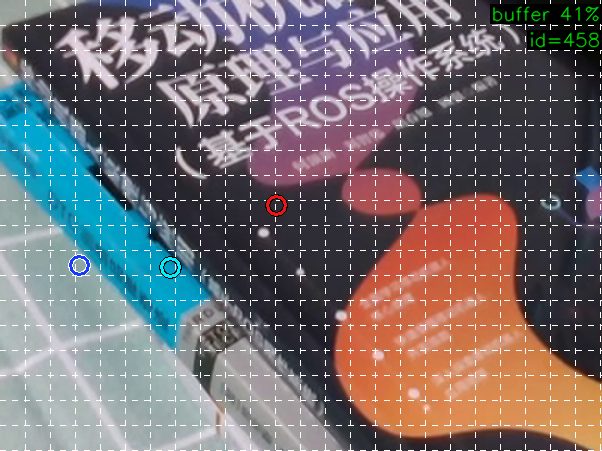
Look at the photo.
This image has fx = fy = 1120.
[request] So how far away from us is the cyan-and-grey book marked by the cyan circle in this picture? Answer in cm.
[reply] 31.6
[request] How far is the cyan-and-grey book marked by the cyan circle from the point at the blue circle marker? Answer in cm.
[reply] 4.3
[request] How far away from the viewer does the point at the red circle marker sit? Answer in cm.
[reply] 31.5
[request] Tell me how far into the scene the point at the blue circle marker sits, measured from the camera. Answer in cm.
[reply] 34.7
